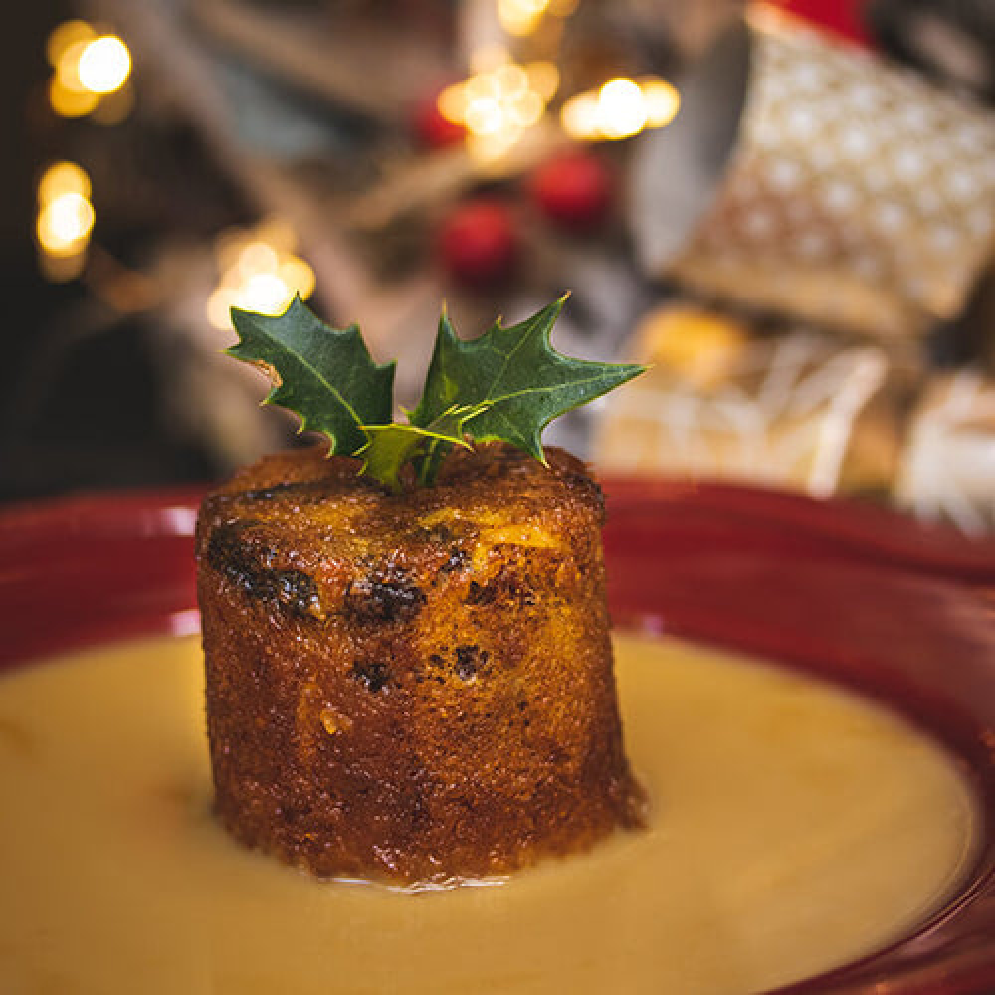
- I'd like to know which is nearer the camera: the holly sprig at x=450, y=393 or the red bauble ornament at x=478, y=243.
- The holly sprig
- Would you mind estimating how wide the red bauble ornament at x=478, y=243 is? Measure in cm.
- 2.4 cm
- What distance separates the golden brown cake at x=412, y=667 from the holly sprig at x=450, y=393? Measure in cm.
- 4.7 cm
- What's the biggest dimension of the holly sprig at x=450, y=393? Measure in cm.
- 6.7 cm
